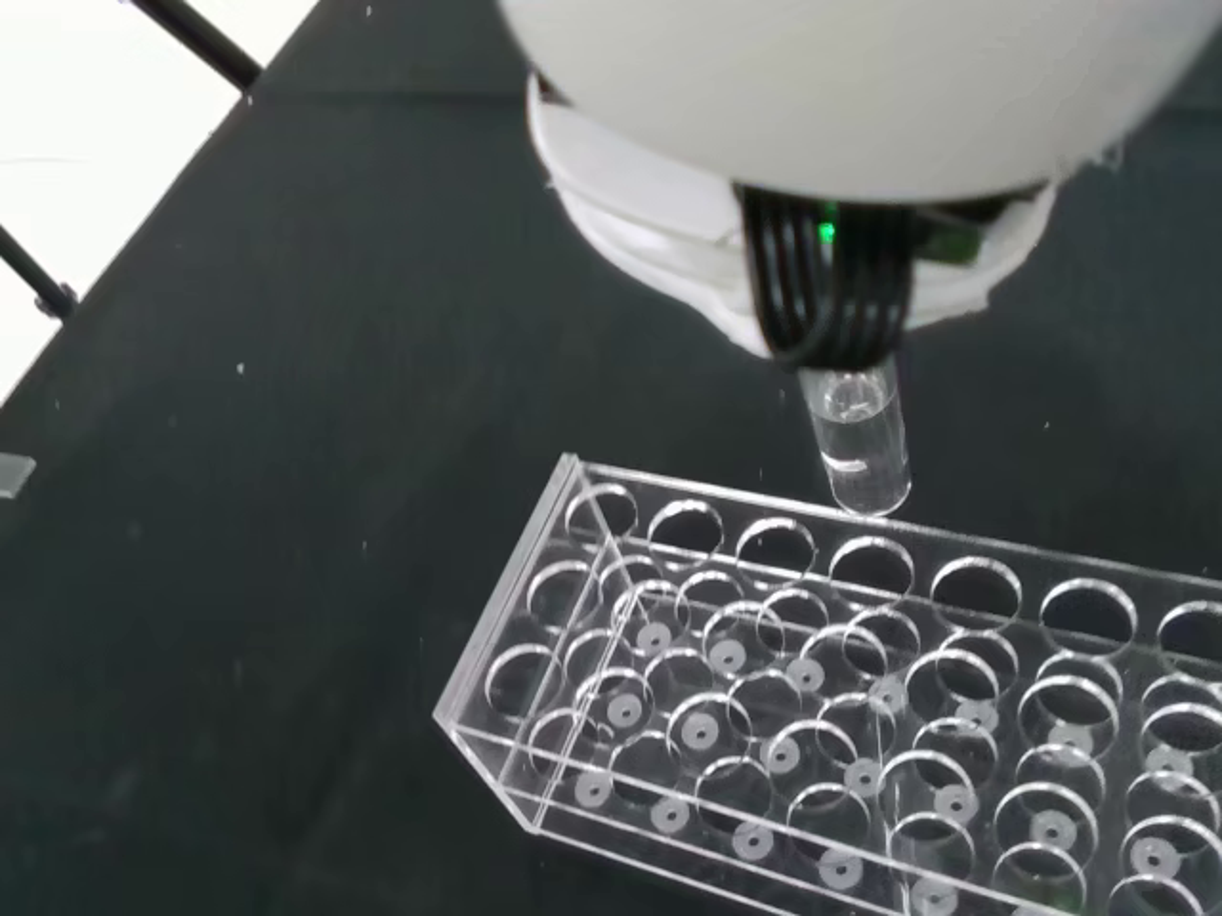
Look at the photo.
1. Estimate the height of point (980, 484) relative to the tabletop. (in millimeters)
0 mm.
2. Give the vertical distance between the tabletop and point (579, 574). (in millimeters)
57 mm.
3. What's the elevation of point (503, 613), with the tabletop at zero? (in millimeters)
72 mm.
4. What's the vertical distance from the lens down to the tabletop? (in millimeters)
313 mm.
